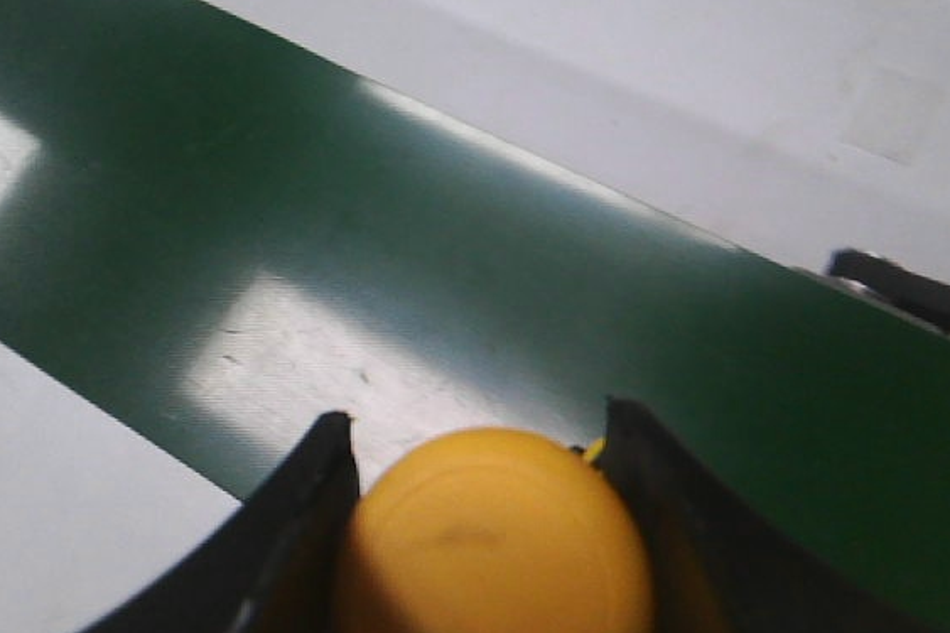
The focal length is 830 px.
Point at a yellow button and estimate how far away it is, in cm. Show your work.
Location: (491, 556)
Endpoints: (343, 549), (643, 549)
Apparent span = 643 − 343 = 300 px
True span ≈ 3.3 cm
Distance from the camera = focal length × true span ÷ apparent span = 830 × 3.3 ÷ 300 = 9.1 cm
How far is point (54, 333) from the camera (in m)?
0.294
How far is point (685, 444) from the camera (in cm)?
24.9
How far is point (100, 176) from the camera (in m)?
0.315
